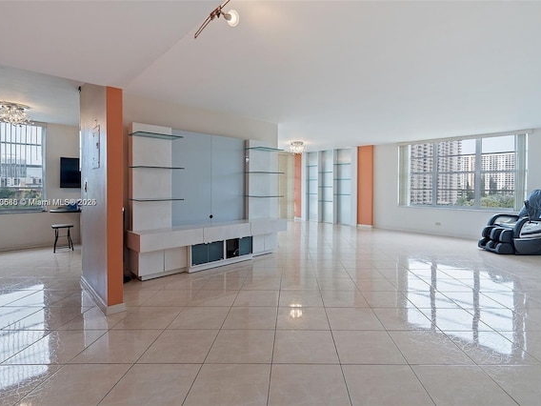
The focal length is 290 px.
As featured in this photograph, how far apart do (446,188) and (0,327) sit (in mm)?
9941

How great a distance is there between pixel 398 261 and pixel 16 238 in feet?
26.7

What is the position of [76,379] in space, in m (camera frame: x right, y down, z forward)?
(-1.38, 1.26, 2.14)

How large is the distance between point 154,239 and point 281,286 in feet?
6.27

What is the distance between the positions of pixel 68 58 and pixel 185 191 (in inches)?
109

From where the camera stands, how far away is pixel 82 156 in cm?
437

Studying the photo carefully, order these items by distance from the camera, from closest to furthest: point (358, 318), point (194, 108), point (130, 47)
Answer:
point (130, 47), point (358, 318), point (194, 108)

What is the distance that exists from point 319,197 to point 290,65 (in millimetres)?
8613

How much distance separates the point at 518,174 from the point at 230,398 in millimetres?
8673

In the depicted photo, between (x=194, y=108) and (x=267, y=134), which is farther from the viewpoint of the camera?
(x=267, y=134)

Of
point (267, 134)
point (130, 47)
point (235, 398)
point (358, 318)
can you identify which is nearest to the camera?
point (235, 398)

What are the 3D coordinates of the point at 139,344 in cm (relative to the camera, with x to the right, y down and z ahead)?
(-114, 124, 260)

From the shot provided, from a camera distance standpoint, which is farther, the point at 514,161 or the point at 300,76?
the point at 514,161

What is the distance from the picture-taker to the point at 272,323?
2979mm

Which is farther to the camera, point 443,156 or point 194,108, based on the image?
point 443,156

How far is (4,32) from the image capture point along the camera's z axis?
2.16 m

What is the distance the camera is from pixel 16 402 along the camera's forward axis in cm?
192

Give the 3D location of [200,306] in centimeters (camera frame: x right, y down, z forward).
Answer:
(-81, 120, 344)

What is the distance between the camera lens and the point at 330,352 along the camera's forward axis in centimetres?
243

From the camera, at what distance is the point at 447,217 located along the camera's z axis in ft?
27.6

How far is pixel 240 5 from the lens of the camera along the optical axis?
2.37m

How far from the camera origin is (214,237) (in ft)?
16.3

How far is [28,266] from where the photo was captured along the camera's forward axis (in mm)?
5319
